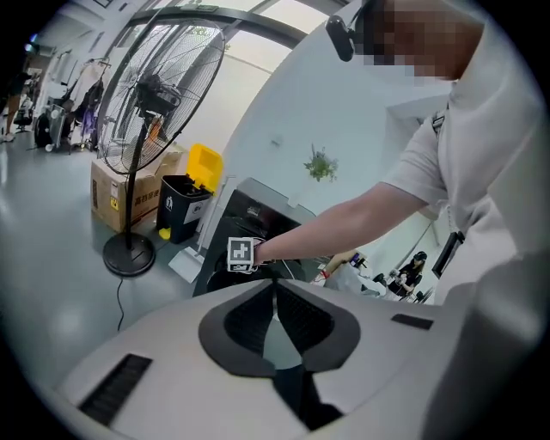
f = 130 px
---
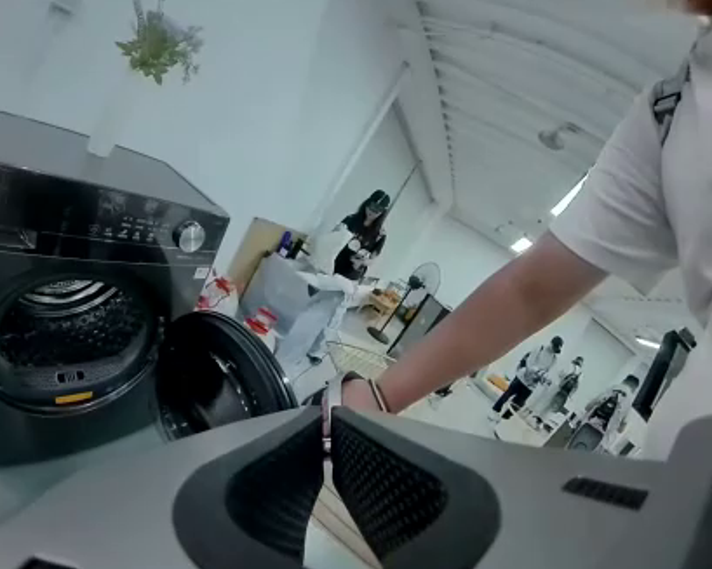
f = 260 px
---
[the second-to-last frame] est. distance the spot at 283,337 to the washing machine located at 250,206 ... 1.097m.
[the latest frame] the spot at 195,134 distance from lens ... 0.966m.
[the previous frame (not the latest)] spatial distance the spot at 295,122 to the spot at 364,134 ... 0.772m.
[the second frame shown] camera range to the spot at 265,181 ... 1.471m.
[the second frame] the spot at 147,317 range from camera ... 0.516m.
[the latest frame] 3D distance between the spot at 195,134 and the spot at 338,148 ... 1.111m.
